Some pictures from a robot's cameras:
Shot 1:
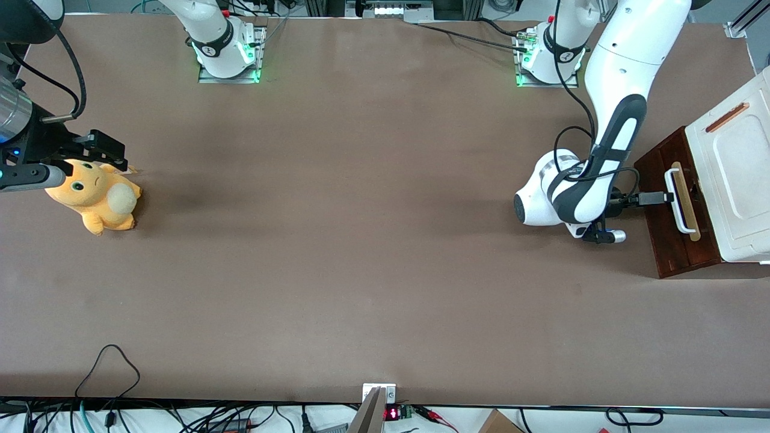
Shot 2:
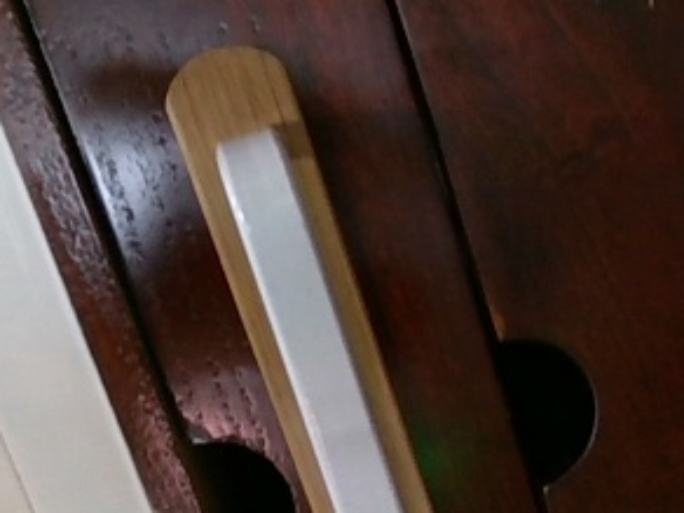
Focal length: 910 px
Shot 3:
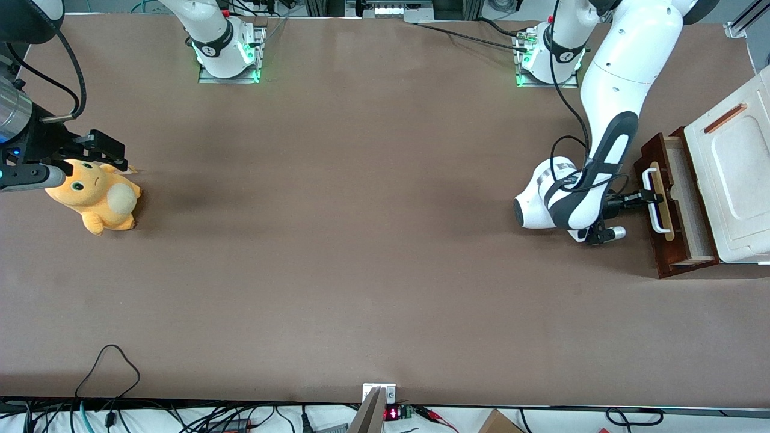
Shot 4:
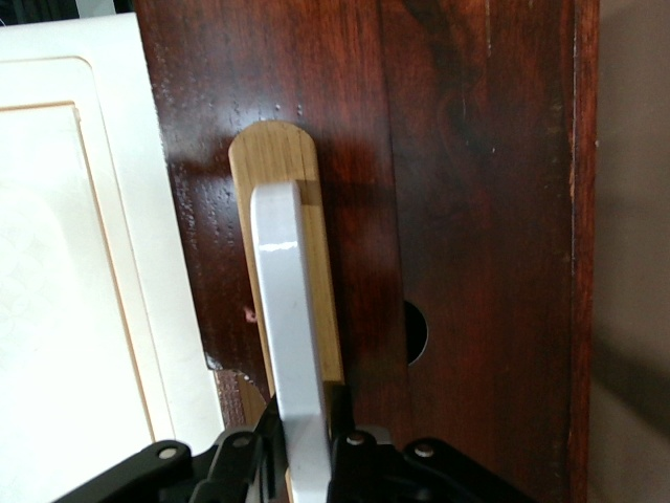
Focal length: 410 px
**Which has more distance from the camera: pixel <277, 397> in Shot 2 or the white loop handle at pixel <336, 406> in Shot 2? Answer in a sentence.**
I'd go with pixel <277, 397> in Shot 2.

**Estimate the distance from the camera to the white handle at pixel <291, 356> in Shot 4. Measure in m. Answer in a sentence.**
It's roughly 0.125 m from the lens.

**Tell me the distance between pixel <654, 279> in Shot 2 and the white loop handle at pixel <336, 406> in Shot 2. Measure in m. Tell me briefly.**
Roughly 0.092 m in a straight line.

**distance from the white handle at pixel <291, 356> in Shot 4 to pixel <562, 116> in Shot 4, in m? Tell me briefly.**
Straight line: 0.175 m.

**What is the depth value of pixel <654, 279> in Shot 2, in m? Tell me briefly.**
0.232 m or so.

